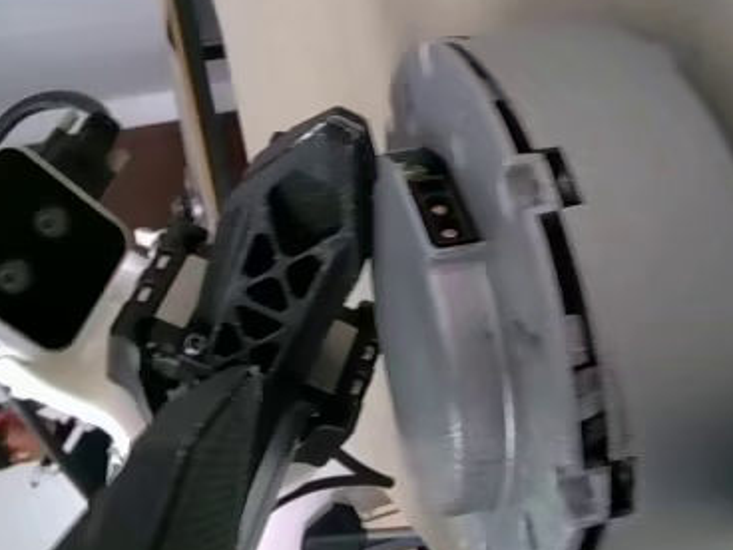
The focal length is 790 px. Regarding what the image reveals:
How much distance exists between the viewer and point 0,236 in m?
0.18

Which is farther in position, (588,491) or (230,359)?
(230,359)

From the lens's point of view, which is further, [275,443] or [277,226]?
[275,443]

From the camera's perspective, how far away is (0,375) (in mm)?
194

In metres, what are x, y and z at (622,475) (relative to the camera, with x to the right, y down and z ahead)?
(0.026, 0.021, 0.080)

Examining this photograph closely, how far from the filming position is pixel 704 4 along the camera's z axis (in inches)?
4.06

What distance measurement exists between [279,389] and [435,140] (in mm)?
78

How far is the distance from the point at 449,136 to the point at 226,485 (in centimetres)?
4.9

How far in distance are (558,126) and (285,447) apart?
11.2 cm

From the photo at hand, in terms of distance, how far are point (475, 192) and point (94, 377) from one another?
13.2cm

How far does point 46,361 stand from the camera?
18.7 cm

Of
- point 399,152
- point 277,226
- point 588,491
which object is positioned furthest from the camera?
point 277,226

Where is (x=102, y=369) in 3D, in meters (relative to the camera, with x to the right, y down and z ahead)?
(-0.064, 0.023, 0.192)

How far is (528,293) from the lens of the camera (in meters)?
0.08

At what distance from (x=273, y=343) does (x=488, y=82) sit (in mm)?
79

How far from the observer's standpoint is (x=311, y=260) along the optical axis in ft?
0.46

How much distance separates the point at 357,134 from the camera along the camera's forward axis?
12.7 centimetres

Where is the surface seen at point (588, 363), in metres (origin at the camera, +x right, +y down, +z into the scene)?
(0.023, 0.009, 0.081)

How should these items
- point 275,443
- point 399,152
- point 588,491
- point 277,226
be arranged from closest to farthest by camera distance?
point 588,491 → point 399,152 → point 277,226 → point 275,443

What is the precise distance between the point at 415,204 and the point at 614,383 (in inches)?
1.23

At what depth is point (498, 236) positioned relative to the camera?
0.09 m

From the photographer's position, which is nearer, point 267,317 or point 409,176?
point 409,176

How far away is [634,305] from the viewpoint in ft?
0.27
